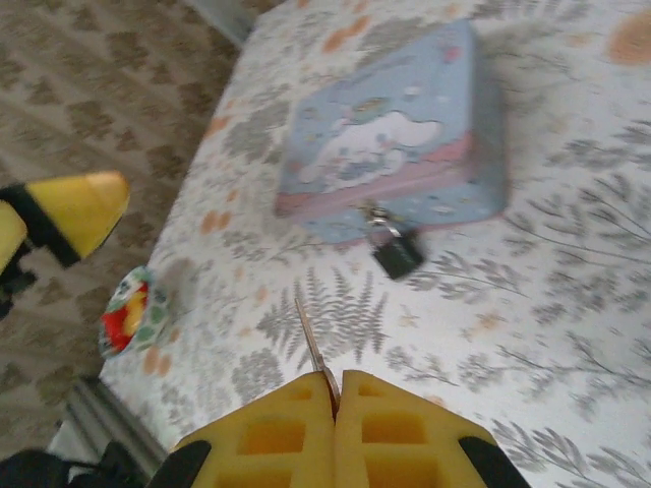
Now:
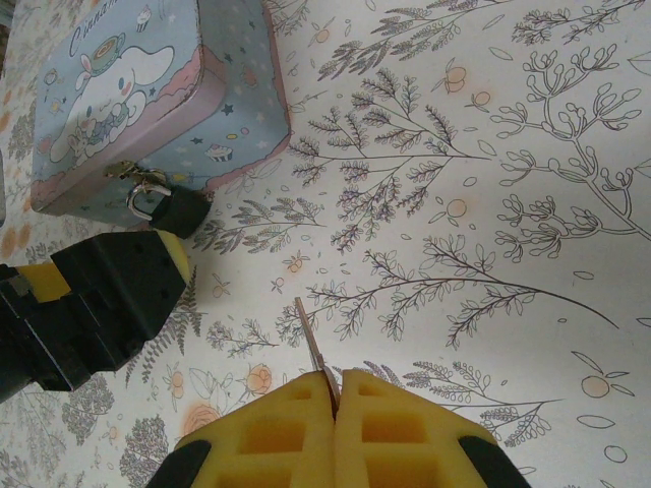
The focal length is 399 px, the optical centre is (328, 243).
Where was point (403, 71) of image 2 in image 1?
[641, 180]
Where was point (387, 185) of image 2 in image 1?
[602, 279]
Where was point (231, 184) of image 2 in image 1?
[435, 233]
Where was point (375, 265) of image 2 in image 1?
[575, 347]
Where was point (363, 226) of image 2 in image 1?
[570, 308]
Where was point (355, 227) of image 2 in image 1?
[560, 306]
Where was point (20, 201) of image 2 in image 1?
[226, 191]
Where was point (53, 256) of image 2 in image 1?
moved
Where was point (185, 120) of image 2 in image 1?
[437, 183]
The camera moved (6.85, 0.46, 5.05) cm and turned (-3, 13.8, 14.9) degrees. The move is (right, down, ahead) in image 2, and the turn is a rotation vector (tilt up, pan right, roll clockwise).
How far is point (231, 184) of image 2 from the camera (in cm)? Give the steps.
Match in image 1: (435, 233)
Lens distortion: small
Without the rotation = (435, 233) rotated by (3, -13.8, -14.9) degrees = (329, 199)
Disparity in x = 329 - 231 = 98 px
Pixels from centre = 329 - 328 = 1 px
Depth = (focal length * move right - pixels from centre * move ahead) / disparity = (399 * 6.85 - 1 * 5.05) / 98 = (2733.15 - 5.05) / 98 = 2728.1 / 98 = 27.8 cm
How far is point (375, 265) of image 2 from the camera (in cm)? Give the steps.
Match in image 1: (575, 347)
Lens distortion: small
Without the rotation = (575, 347) rotated by (3, -13.8, -14.9) degrees = (470, 268)
Disparity in x = 470 - 375 = 95 px
Pixels from centre = 470 - 328 = 142 px
Depth = (focal length * move right - pixels from centre * move ahead) / disparity = (399 * 6.85 - 142 * 5.05) / 95 = (2733.15 - 717.1) / 95 = 2016.05 / 95 = 21.2 cm
